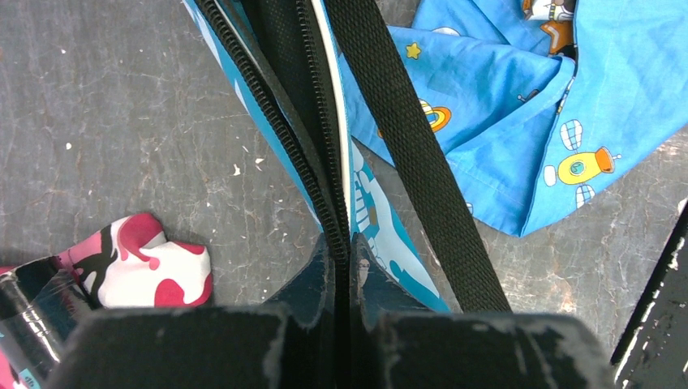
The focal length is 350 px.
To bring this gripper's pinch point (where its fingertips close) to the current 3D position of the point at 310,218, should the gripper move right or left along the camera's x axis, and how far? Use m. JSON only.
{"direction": "left", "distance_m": 0.034}

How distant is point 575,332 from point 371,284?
0.060 meters

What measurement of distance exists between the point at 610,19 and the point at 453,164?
0.450 ft

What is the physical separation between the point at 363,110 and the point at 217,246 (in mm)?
193

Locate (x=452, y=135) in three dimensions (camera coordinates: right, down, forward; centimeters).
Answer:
(8.0, -4.7, 27.4)

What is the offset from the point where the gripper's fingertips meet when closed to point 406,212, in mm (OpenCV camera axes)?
(50, -4, 149)

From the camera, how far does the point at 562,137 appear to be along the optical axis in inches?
9.68

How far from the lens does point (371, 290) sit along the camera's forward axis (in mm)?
85

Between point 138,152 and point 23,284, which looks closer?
point 23,284

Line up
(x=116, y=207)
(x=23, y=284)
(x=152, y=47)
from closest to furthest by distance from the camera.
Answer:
(x=23, y=284) < (x=152, y=47) < (x=116, y=207)

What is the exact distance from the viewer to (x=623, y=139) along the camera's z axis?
24.3 cm

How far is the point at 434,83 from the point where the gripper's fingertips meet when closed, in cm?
17.3

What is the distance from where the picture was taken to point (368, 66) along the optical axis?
12.9 centimetres

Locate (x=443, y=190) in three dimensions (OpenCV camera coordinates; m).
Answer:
(0.038, -0.002, 0.143)

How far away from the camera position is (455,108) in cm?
26.9

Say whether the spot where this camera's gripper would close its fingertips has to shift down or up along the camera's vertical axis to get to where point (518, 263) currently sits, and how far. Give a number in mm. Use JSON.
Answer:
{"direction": "down", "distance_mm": 37}

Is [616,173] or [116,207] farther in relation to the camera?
[116,207]

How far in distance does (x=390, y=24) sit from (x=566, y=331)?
0.977 ft

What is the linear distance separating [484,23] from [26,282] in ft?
1.408

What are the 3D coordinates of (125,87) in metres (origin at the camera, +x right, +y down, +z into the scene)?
(-0.226, -0.109, 0.351)

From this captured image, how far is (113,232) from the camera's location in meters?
0.349

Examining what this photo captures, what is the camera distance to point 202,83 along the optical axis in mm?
331

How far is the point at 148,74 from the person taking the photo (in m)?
0.343

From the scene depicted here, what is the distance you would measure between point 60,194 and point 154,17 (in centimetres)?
22.1

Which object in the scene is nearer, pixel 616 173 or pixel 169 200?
pixel 616 173

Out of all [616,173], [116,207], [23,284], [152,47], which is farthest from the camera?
[116,207]

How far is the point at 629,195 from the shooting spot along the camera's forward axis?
26.0 centimetres
